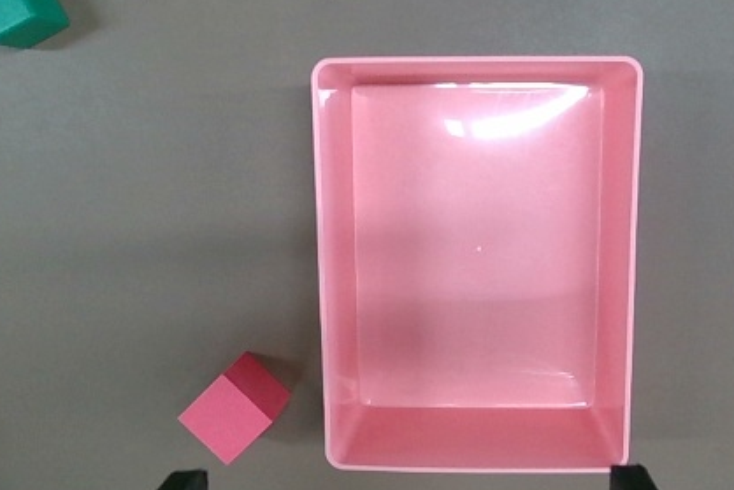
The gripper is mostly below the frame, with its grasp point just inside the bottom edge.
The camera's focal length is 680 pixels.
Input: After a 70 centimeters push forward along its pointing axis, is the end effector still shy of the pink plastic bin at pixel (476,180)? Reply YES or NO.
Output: NO
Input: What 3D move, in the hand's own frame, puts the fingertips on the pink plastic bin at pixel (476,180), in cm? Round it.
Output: 3 centimeters to the right, then 5 centimeters up, then 44 centimeters forward
